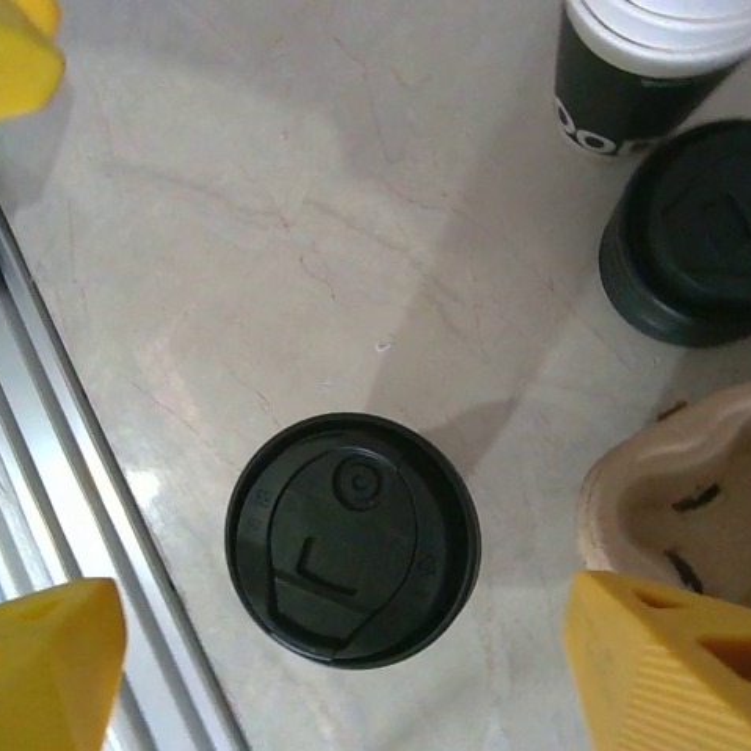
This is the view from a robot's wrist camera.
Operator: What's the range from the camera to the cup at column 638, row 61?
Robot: ~8.8 inches.
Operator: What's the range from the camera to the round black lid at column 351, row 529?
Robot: ~8.0 inches.
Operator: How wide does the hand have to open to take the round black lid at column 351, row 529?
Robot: ~3.4 inches.
